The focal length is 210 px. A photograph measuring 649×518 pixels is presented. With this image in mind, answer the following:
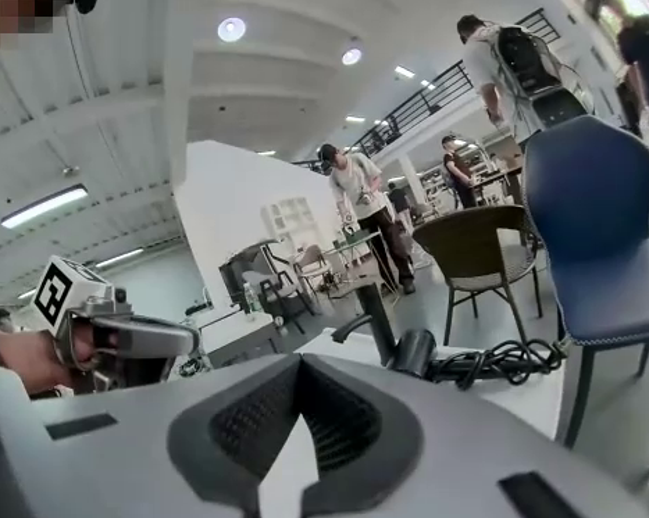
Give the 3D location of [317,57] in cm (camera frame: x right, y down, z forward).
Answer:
(-6.8, -536.5, 425.0)

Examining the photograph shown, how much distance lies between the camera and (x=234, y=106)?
4.794m

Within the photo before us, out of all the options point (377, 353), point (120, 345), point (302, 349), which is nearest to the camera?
point (120, 345)

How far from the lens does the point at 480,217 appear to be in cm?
60.4

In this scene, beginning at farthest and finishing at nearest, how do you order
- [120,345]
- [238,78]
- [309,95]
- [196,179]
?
[309,95], [238,78], [196,179], [120,345]

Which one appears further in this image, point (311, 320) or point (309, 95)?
point (309, 95)

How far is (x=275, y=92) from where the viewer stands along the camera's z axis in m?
4.906

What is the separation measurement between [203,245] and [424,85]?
672.5 cm

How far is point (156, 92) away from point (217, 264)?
7.386 feet

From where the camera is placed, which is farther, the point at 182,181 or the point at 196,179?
the point at 196,179

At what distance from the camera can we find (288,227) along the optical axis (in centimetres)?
408.7

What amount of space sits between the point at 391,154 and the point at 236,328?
250.71 inches

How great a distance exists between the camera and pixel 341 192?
2.019m

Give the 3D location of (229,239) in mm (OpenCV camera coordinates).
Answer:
(-1482, -303, 3079)

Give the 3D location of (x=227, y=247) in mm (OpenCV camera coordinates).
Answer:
(-1493, -167, 3010)

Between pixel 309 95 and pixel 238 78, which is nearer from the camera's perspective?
pixel 238 78

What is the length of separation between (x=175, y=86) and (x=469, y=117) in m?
6.000

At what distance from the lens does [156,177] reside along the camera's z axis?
2358 millimetres

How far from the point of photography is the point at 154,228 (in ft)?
12.605

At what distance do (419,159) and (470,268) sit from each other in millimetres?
6381

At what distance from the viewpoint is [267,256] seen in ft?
8.589

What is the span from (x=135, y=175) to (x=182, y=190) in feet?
2.358

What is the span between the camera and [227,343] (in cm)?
97.0
